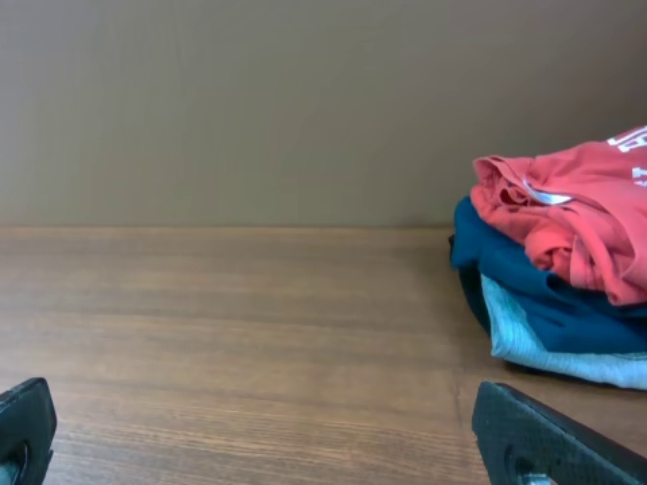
[request] What distance along the pointing axis separates the jaws from the red cloth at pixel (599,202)? Give it in centimetres. Roughly is fine.
[reply] 25 cm
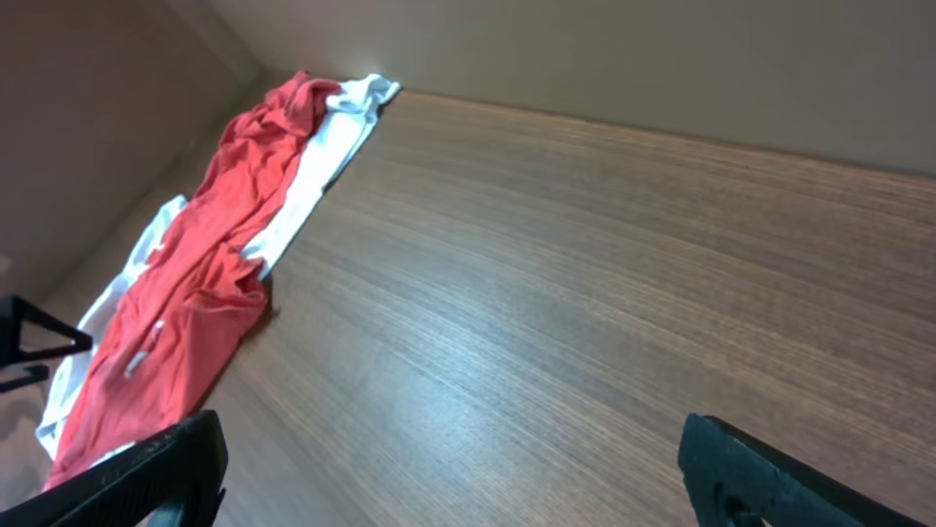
[request] What distance along the pointing axis separates the jaws from the red cloth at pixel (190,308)? Give it in centimetres. Roughly is fine.
[reply] 32 cm
